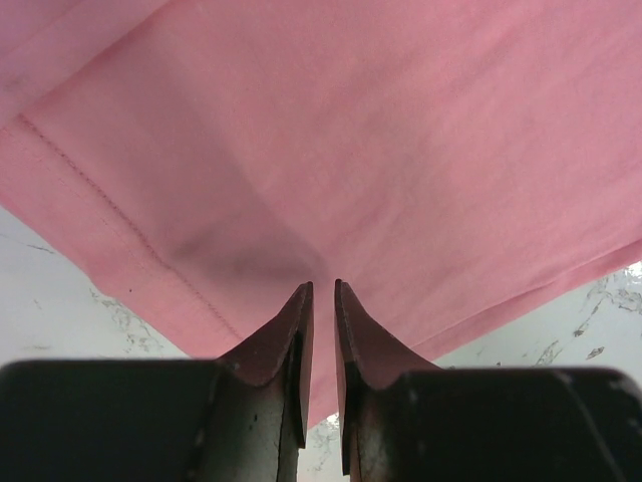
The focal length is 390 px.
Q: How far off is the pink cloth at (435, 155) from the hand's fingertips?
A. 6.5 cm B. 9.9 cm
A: A
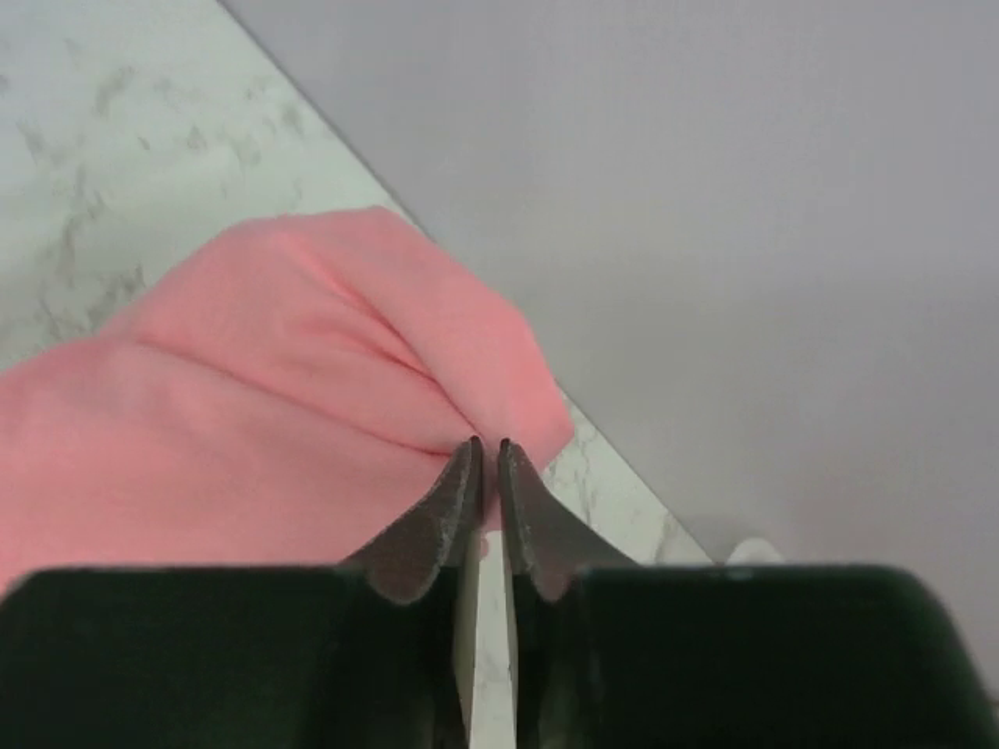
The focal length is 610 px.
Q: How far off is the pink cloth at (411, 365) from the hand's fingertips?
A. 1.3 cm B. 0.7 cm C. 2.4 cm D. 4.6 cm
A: D
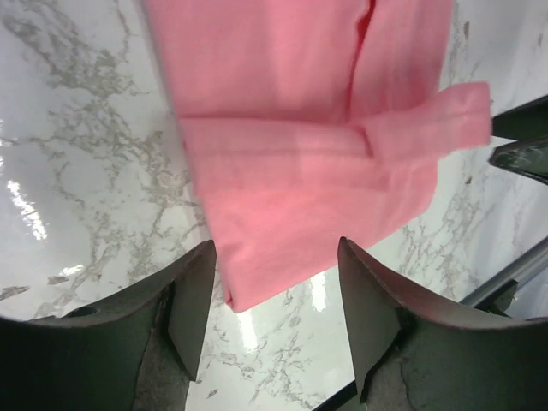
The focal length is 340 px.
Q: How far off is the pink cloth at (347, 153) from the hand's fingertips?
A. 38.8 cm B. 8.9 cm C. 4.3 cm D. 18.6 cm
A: B
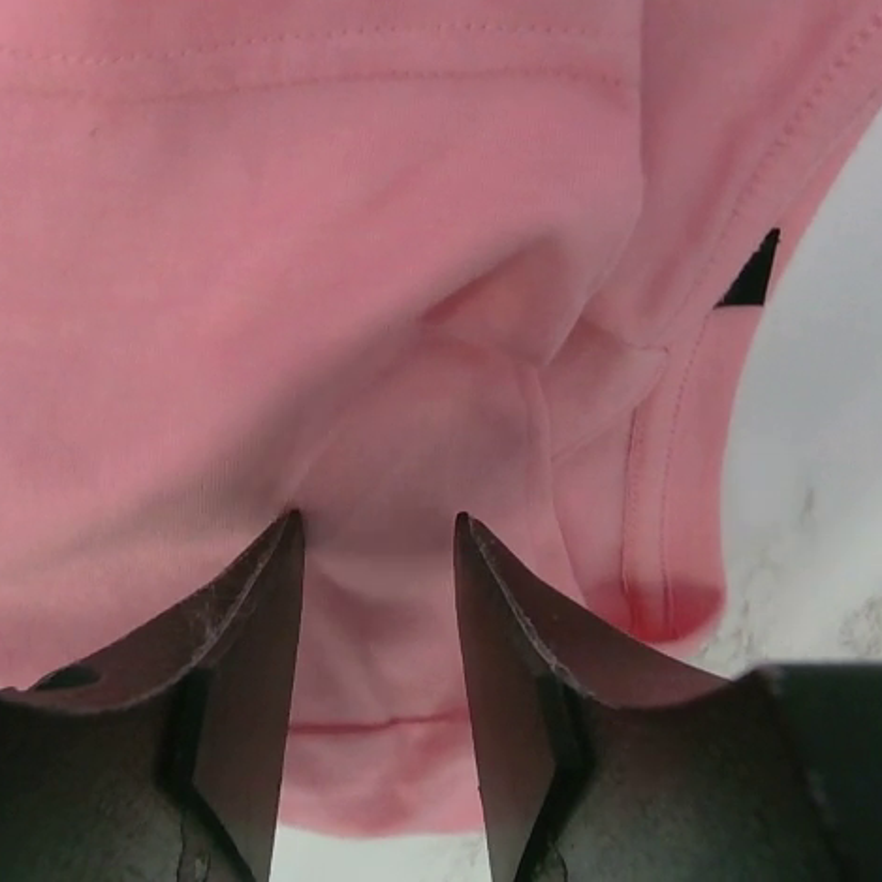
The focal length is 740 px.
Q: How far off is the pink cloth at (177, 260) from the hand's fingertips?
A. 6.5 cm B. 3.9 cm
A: A
